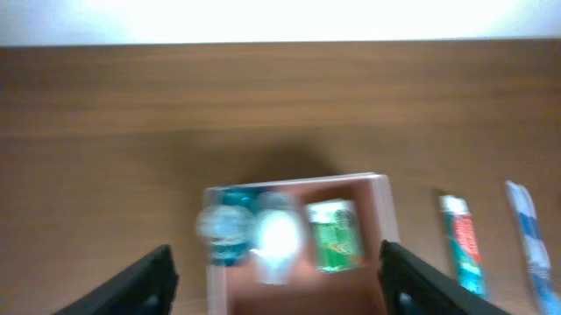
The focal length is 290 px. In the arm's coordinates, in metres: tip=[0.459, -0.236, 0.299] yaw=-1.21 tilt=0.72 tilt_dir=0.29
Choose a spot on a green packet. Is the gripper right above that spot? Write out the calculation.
Green packet: at (339, 254)
Going straight down, the gripper lands at: (267, 243)
Error right in the picture ≈ 0.096 m
Error up in the picture ≈ -0.016 m
Picture right, in the arm's axes = (cos(yaw), sin(yaw)) = (cos(-1.21), sin(-1.21)) = (0.353, -0.936)
Picture up, in the arm's axes = (-sin(yaw), cos(yaw)) = (0.936, 0.353)
Move = error right * picture right + error up * picture up = 0.096 * (0.353, -0.936) + (-0.016) * (0.936, 0.353) = (0.019, -0.096) m
New position = tip + move = (0.459, -0.236) + (0.019, -0.096) = (0.478, -0.332) m
Length of the move = sqrt(0.019^2 + (-0.096)^2) = 0.098 m
Lined up (within 0.02 m)? 0.098 >= 0.02, so no
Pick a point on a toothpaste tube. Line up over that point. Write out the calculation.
Toothpaste tube: at (454, 206)
Going straight down, the gripper lands at: (267, 243)
Error right in the picture ≈ 0.273 m
Error up in the picture ≈ 0.050 m
Picture right, in the arm's axes = (cos(yaw), sin(yaw)) = (cos(-1.21), sin(-1.21)) = (0.353, -0.936)
Picture up, in the arm's axes = (-sin(yaw), cos(yaw)) = (0.936, 0.353)
Move = error right * picture right + error up * picture up = 0.273 * (0.353, -0.936) + 0.050 * (0.936, 0.353) = (0.143, -0.238) m
New position = tip + move = (0.459, -0.236) + (0.143, -0.238) = (0.602, -0.474) m
Length of the move = sqrt(0.143^2 + (-0.238)^2) = 0.278 m
Lined up already (within 0.02 m)? 0.278 >= 0.02, so no
